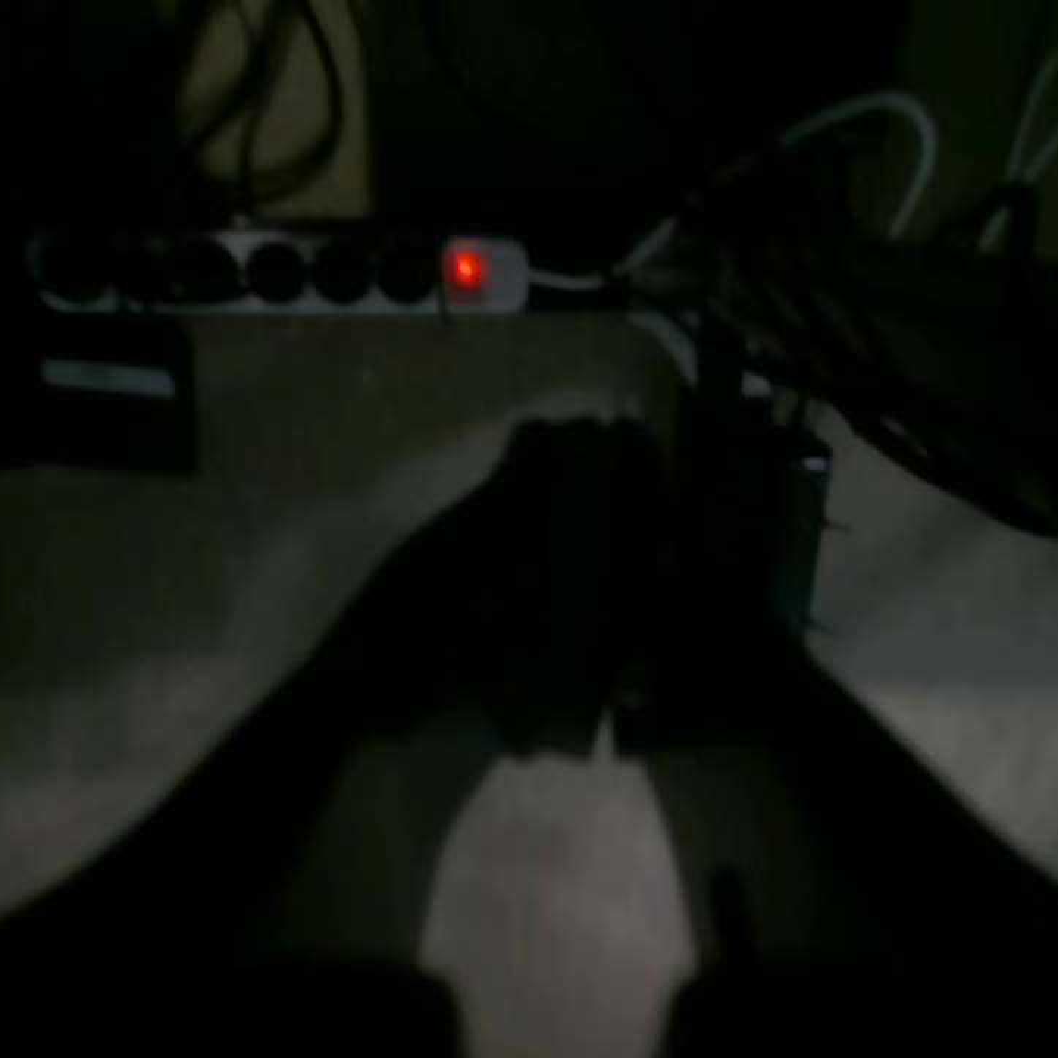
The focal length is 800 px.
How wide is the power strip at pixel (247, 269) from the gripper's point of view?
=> about 55 mm
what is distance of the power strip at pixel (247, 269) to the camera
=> about 529 mm
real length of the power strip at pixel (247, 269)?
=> about 324 mm
